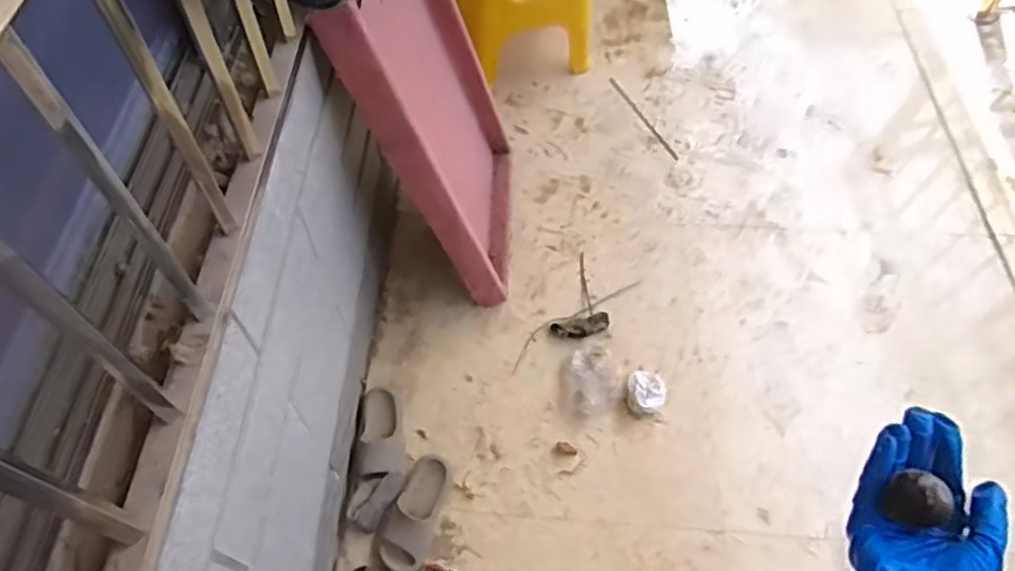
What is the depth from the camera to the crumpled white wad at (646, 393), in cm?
153.6
